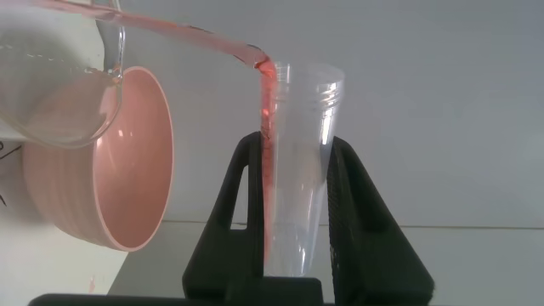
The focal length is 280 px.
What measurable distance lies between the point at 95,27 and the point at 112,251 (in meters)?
0.245

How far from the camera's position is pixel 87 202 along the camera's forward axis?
0.161 metres

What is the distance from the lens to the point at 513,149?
1.245ft

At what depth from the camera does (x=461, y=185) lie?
16.21 inches

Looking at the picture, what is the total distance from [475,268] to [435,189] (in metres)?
0.179

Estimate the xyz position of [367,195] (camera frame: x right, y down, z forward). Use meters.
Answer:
(0.032, 0.013, 0.090)

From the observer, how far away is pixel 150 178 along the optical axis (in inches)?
11.08

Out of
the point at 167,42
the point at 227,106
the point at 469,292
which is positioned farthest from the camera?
the point at 469,292

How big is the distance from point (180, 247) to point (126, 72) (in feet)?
1.107

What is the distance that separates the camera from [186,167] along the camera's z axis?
373 mm

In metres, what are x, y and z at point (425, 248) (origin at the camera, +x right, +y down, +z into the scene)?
(0.264, 0.157, 0.466)

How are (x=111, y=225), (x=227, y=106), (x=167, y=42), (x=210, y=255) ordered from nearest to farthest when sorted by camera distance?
(x=210, y=255) < (x=111, y=225) < (x=167, y=42) < (x=227, y=106)

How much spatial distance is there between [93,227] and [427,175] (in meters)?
0.407

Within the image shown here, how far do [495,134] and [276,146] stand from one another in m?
0.387

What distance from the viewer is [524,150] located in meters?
0.382

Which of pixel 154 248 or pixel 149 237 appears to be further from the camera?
pixel 154 248

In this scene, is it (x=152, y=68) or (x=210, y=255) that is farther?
(x=152, y=68)

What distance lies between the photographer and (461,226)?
1.534ft

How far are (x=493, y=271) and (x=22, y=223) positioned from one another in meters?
0.627

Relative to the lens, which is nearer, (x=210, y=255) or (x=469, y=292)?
(x=210, y=255)

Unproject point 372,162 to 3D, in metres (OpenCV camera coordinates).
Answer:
(0.142, 0.009, 0.382)

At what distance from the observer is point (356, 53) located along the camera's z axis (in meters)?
0.303

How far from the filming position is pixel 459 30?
0.294 m
